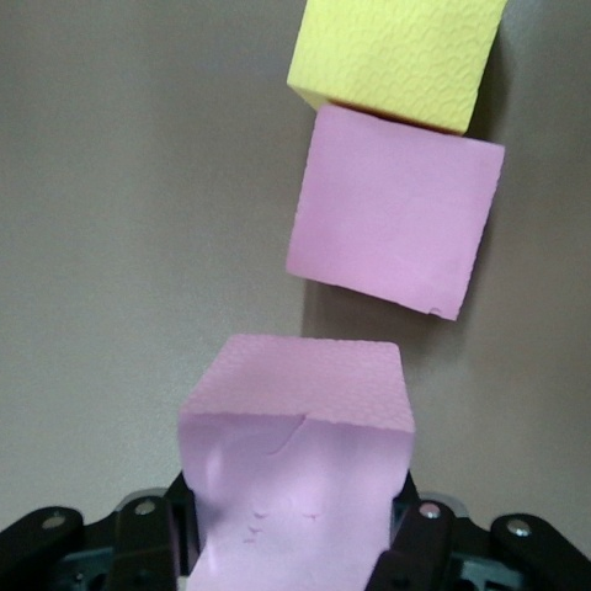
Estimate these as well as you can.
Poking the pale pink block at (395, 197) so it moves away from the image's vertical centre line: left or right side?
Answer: left
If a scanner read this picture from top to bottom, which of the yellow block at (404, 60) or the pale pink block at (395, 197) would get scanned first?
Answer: the yellow block
